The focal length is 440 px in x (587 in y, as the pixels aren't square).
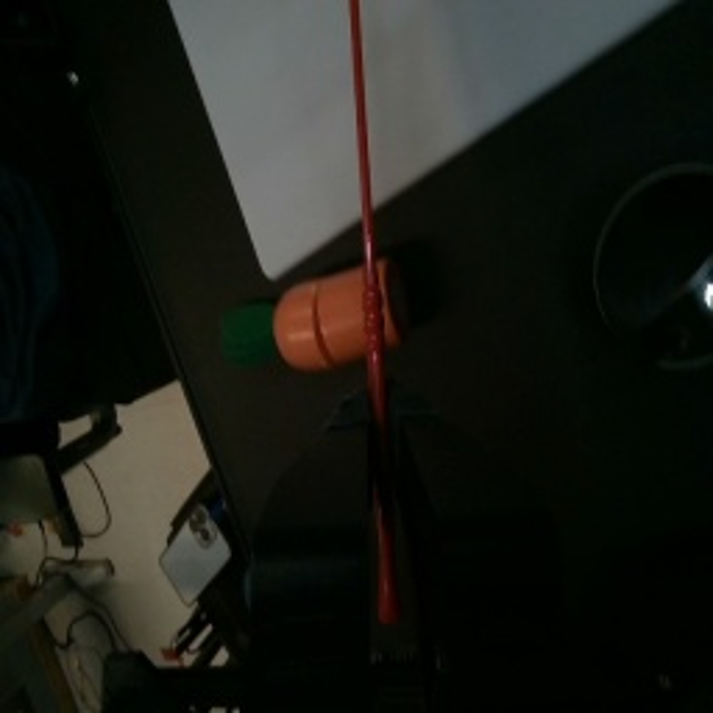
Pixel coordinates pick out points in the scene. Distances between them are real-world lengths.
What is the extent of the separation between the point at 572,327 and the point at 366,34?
0.15 meters

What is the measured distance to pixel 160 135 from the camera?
29.3 centimetres

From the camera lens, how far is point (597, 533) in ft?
0.72

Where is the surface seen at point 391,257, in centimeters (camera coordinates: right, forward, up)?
(1.7, 23.7, 4.1)

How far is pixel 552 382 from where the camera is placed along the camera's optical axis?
0.698 ft

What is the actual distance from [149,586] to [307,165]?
5.460ft

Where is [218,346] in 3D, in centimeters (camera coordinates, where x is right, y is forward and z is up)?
(-10.1, 31.2, 0.6)

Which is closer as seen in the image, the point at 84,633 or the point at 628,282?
the point at 628,282

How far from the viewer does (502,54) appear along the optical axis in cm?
19.1

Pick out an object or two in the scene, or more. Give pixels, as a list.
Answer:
- red toy knife [360, 168]

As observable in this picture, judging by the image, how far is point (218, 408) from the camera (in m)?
0.33

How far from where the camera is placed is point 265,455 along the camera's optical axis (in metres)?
0.31

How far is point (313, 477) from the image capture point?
9.0 centimetres

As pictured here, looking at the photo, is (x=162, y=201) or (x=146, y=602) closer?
(x=162, y=201)

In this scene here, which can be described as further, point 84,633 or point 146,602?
point 84,633

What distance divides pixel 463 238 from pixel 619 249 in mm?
69

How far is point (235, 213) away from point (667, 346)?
0.24 m

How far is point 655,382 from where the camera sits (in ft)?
0.63
